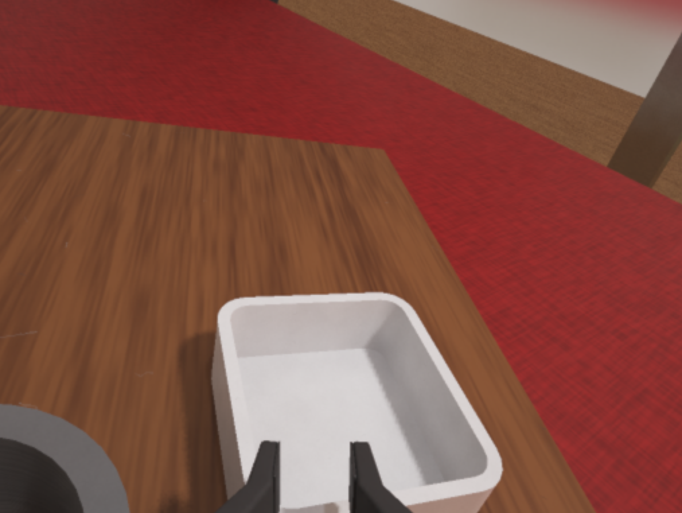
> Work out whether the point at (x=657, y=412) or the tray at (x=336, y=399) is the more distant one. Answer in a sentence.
Out of the point at (x=657, y=412) and the tray at (x=336, y=399), the one further from the camera is the point at (x=657, y=412).
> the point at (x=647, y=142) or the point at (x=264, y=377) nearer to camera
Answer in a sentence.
Of the point at (x=647, y=142) and the point at (x=264, y=377), the one in front from the camera's view is the point at (x=264, y=377).
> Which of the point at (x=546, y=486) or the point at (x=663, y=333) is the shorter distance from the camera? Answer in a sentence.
The nearer to the camera, of the point at (x=546, y=486) and the point at (x=663, y=333), is the point at (x=546, y=486).
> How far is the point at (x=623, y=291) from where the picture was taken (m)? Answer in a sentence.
The distance between the lens and the point at (x=623, y=291) is 0.395 m.
